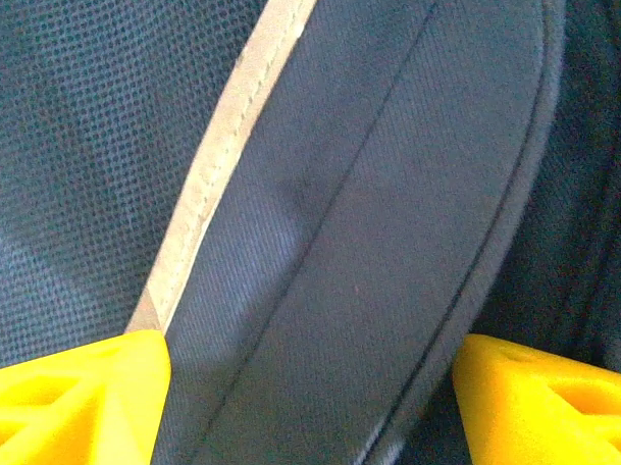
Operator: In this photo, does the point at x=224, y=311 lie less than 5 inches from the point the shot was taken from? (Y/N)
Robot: Y
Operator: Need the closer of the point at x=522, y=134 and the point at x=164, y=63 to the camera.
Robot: The point at x=522, y=134 is nearer the lens.
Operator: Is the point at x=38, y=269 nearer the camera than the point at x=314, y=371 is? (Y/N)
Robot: N
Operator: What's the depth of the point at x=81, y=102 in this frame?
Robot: Depth: 4.3 inches.
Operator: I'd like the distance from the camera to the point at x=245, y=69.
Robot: About 3.7 inches from the camera.
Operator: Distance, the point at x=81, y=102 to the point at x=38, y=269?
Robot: It comes to 2.0 inches.
